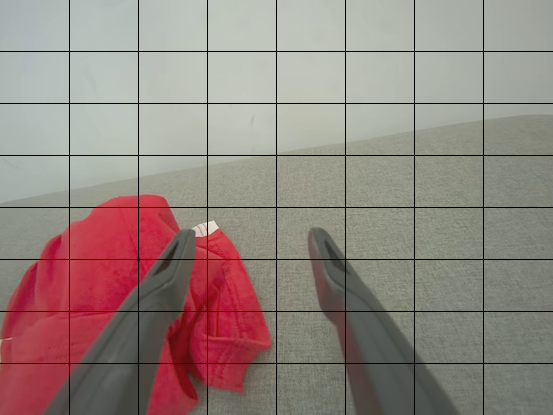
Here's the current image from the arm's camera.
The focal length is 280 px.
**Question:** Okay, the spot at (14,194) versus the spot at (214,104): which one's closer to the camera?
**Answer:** the spot at (214,104)

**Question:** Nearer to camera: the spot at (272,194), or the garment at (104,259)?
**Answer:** the garment at (104,259)

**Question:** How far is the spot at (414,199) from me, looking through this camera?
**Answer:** 9.9 in

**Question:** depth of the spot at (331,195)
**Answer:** 10.8 in

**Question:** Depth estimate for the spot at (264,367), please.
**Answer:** 6.4 in

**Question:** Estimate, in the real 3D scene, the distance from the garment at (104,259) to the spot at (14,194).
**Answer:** 28.3 in

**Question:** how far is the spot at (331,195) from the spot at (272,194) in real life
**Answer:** 2.3 in

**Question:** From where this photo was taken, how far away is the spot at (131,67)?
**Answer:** 18.0 in

